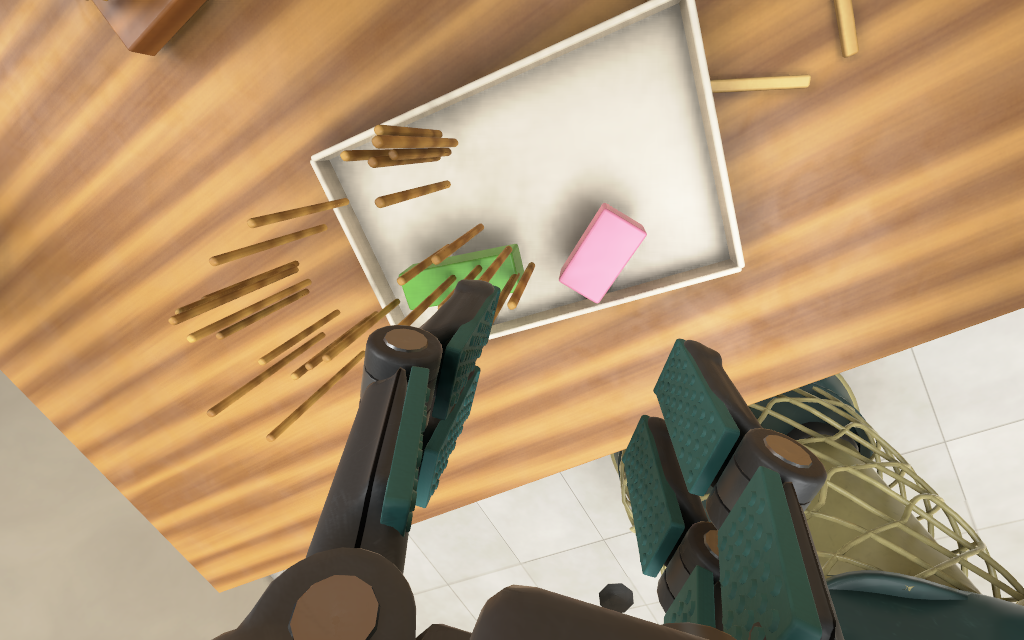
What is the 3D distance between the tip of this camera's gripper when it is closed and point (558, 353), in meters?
0.27

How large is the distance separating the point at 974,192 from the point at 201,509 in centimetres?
83.8

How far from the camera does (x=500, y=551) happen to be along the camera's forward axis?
1537 millimetres

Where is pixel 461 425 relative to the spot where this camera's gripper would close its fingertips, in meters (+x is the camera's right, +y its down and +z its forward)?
(-0.032, 0.008, 0.006)

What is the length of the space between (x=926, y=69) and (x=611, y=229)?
22.5cm

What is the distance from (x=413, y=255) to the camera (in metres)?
0.38

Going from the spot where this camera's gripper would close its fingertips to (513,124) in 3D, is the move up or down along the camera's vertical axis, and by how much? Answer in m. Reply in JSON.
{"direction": "up", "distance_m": 0.170}

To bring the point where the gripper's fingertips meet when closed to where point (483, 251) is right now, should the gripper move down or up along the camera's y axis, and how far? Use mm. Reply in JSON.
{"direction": "up", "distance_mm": 78}

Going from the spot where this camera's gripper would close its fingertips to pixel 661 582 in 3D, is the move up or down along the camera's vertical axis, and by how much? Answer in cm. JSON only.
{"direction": "down", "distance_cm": 4.1}

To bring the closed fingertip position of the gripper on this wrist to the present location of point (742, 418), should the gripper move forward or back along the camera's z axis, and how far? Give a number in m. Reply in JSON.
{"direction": "back", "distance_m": 0.032}

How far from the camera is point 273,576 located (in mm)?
1809

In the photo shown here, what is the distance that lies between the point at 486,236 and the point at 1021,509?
1682 mm

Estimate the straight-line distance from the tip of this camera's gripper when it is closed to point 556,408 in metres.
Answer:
0.30

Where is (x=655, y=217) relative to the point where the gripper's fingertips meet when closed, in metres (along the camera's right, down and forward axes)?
(0.093, -0.104, 0.200)

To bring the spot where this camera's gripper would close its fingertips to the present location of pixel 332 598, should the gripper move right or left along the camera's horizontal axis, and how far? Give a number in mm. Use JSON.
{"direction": "left", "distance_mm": 34}

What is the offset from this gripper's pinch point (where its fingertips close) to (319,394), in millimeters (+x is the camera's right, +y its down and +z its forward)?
(-147, 25, 167)

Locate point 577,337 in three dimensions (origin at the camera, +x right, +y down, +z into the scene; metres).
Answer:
(0.059, 0.016, 0.391)

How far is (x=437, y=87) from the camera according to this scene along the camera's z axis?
0.34 metres

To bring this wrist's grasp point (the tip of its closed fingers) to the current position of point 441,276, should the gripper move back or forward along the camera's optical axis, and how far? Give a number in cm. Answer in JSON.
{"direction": "forward", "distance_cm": 19.2}

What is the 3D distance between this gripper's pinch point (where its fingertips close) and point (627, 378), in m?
0.28
